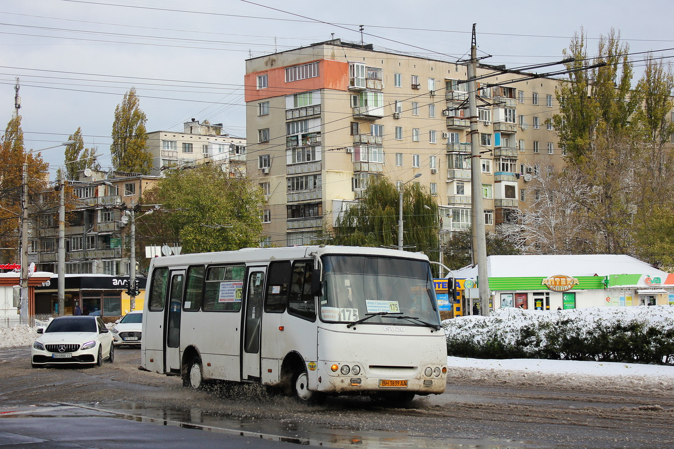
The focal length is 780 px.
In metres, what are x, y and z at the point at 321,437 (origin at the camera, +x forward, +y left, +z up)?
(9.56, 0.18, -2.61)

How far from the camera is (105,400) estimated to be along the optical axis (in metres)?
14.3

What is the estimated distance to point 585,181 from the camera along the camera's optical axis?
67.1 meters

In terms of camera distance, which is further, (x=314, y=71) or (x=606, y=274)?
(x=314, y=71)

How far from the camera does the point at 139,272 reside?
7962 cm

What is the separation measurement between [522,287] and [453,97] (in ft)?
113

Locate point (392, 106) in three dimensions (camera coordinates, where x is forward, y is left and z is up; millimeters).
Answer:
(76750, -5497, 11590)

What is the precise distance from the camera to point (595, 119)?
70.2 meters

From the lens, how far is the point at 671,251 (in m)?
51.6

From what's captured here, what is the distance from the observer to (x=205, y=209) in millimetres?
59000

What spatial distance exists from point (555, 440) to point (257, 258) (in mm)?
7087

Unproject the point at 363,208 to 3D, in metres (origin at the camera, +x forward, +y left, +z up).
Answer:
(62.06, -2.09, 1.30)

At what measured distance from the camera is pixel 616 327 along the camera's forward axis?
58.1 ft

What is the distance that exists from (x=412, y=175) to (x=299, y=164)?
474 inches

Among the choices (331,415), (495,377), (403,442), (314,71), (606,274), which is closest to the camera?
(403,442)

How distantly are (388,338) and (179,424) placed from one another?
353 cm

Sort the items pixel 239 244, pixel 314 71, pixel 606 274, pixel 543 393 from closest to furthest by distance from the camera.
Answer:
pixel 543 393 < pixel 606 274 < pixel 239 244 < pixel 314 71

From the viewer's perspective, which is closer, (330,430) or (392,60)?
(330,430)

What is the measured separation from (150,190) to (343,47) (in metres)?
23.8

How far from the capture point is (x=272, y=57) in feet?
247

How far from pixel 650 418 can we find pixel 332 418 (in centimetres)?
438

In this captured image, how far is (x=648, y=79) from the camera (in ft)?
234

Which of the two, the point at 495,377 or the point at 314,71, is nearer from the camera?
the point at 495,377
